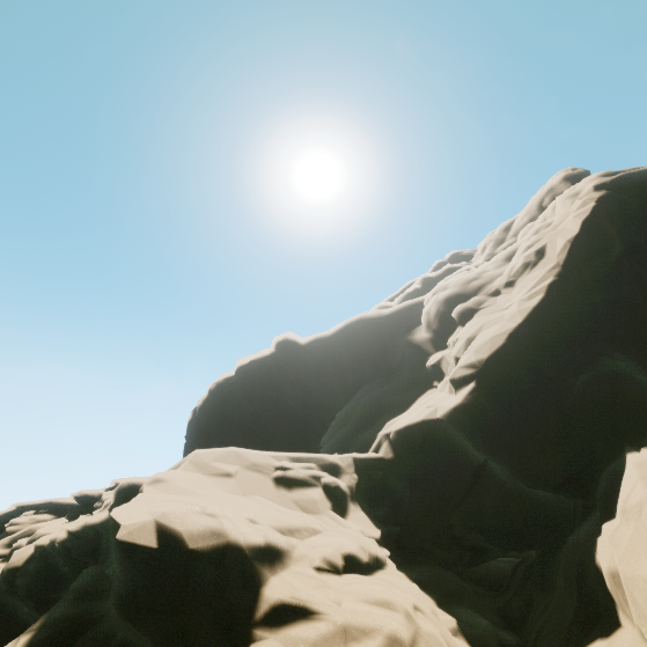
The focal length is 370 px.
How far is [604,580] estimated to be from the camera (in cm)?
725

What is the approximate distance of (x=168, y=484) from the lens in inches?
317

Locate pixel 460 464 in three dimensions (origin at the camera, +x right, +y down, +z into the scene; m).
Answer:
(4.81, 5.01, 13.28)

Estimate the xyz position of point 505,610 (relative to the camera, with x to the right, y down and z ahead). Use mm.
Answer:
(5087, 8075, 10608)

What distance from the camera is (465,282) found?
2423 cm

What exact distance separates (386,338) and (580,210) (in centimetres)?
1437

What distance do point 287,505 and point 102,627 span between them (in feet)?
16.1

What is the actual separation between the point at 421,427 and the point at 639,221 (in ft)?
44.8

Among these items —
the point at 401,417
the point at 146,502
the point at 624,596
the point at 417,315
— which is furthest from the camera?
the point at 417,315

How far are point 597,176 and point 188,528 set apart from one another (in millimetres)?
26707

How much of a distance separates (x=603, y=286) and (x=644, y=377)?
550 centimetres

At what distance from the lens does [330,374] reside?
31.5 meters

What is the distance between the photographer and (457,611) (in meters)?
9.61

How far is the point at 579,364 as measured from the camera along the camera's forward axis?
43.1 feet

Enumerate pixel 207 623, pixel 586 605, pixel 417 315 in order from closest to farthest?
1. pixel 207 623
2. pixel 586 605
3. pixel 417 315

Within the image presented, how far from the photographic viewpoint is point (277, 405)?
104 feet

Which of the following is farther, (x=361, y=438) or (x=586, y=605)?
(x=361, y=438)

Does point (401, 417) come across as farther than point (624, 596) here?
Yes

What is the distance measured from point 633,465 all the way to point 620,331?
27.9 ft

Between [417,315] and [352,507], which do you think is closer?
[352,507]

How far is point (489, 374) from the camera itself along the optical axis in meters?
13.8

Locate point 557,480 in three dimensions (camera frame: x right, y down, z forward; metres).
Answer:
(6.31, 4.27, 10.23)

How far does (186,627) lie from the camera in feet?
16.4
